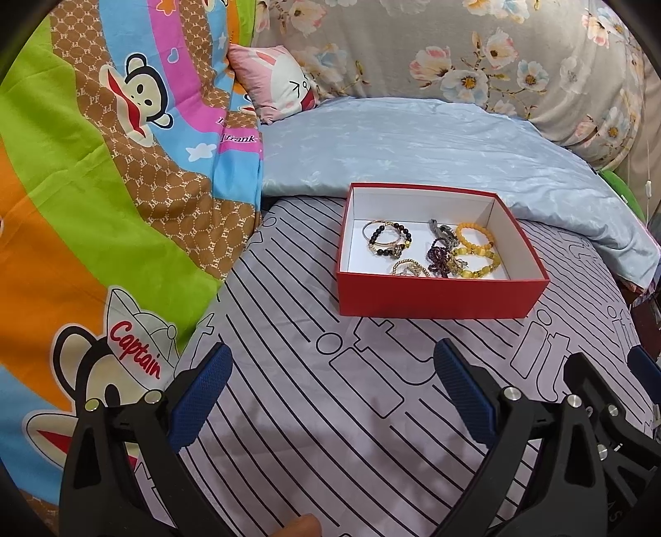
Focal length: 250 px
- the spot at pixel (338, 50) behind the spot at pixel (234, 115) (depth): 18.2cm
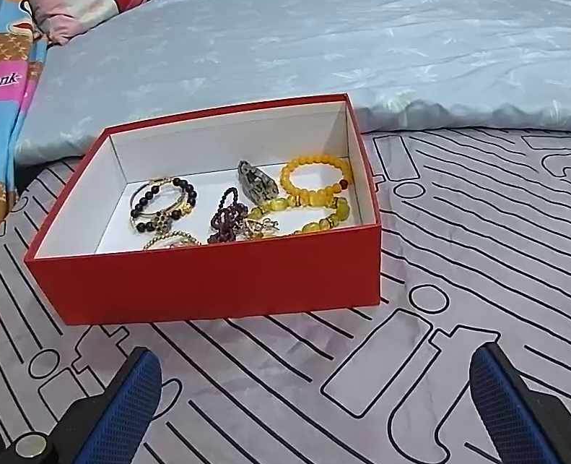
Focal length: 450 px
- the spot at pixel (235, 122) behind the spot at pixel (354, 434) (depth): 17.3cm
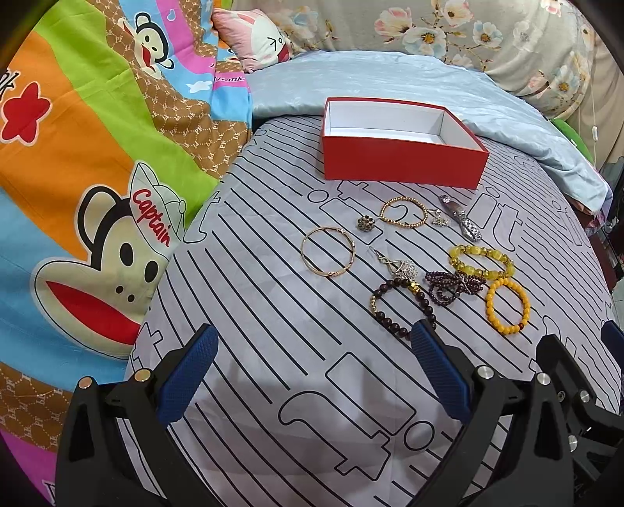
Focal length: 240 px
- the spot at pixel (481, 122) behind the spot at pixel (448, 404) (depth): 31.5cm
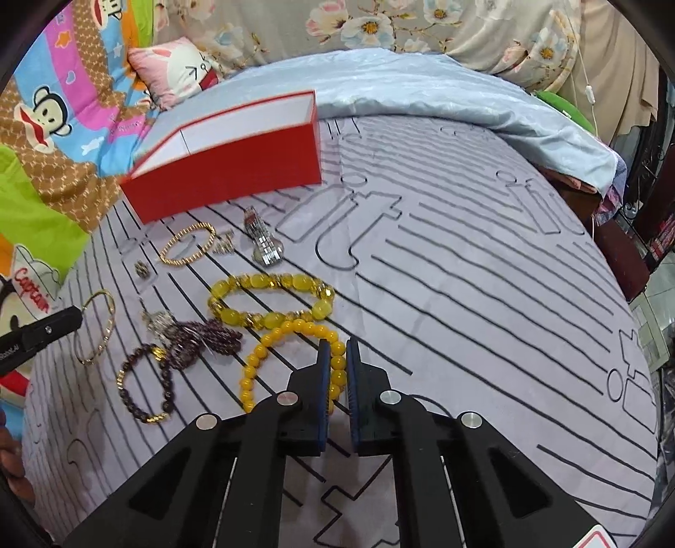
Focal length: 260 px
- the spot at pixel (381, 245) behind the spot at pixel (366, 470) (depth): 8.5cm
